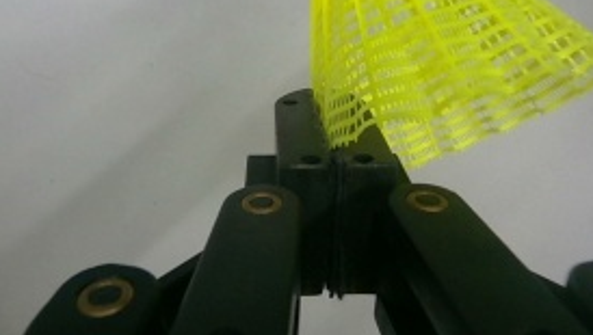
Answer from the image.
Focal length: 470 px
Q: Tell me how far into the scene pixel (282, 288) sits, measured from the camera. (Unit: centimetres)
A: Approximately 6.1cm.
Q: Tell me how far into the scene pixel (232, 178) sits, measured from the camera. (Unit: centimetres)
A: Approximately 17.0cm.
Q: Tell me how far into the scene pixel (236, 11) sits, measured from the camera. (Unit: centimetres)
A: Approximately 17.8cm.
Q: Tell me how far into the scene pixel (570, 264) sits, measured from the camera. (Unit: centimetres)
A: Approximately 19.0cm.
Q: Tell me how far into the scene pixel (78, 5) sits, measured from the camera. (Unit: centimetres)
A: Approximately 16.7cm.
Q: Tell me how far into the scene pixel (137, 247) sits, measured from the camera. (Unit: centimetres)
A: Approximately 16.1cm.
